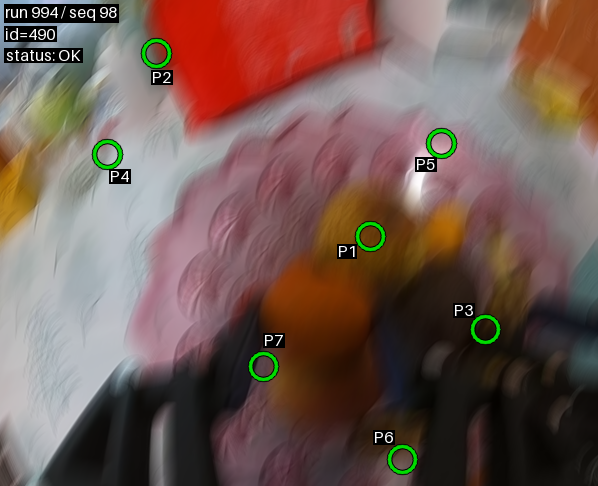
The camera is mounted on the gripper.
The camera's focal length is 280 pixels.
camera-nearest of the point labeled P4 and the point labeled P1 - the point labeled P1
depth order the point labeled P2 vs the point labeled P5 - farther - the point labeled P2
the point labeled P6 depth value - 14.1 centimetres
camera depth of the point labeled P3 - 12.8 centimetres
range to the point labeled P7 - 16.2 centimetres
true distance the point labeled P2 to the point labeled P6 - 59.1 centimetres
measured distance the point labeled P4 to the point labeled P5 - 37.0 centimetres
